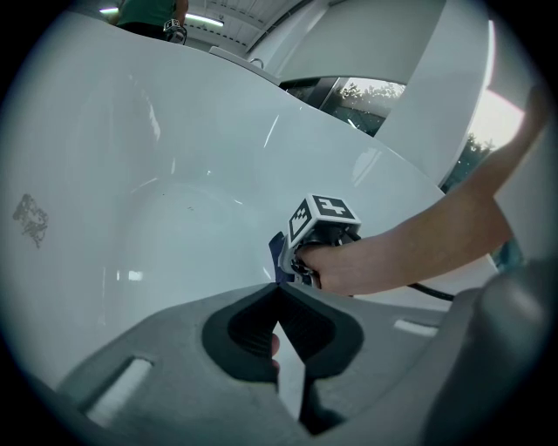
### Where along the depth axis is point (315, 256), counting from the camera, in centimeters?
16.4

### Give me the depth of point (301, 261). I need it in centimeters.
18.8

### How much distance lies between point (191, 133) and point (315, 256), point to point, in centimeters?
59.0

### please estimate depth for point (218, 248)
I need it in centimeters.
35.7

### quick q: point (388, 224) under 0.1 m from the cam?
No.

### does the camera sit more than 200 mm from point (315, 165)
Yes.

